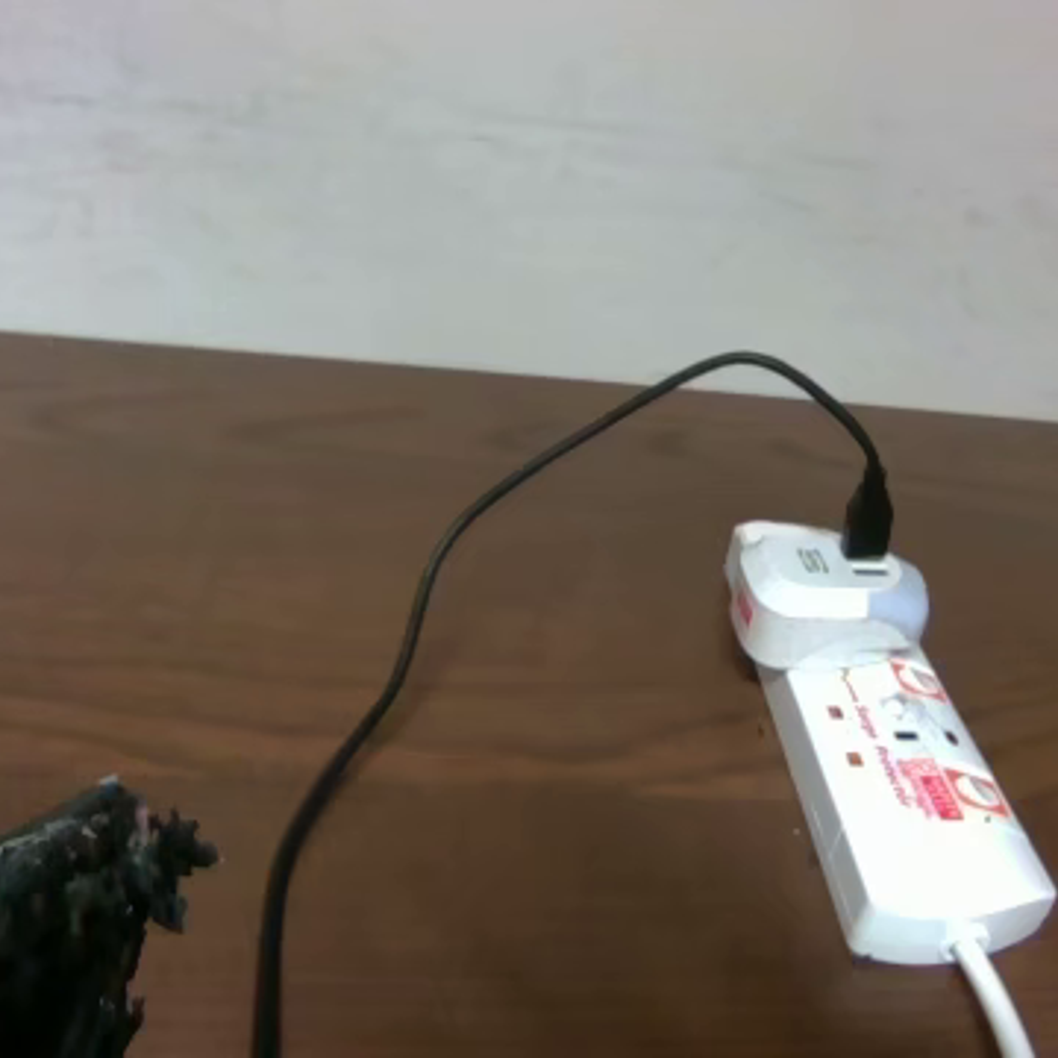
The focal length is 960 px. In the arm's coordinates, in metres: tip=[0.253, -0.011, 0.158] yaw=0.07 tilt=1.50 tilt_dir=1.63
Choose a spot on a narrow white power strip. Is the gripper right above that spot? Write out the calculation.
Narrow white power strip: pixel (941, 886)
Going straight down, the gripper lands: below the picture
Offset right in the picture ~ 0.110 m
Offset up in the picture ~ 0.126 m
Picture right, in the arm's axes = (cos(yaw), sin(yaw)) = (cos(0.07), sin(0.07)) = (0.998, 0.070)
Picture up, in the arm's axes = (-sin(yaw), cos(yaw)) = (-0.070, 0.998)
Move = offset right * picture right + offset up * picture up = 0.110 * (0.998, 0.070) + 0.126 * (-0.070, 0.998) = (0.101, 0.133) m
Goal = tip + move = (0.253, -0.011) + (0.101, 0.133) = (0.354, 0.122) m
Distance to move = sqrt(0.101**2 + 0.133**2) = 0.167 m
Lined up (within 0.02 m)? 0.167 >= 0.02, so no
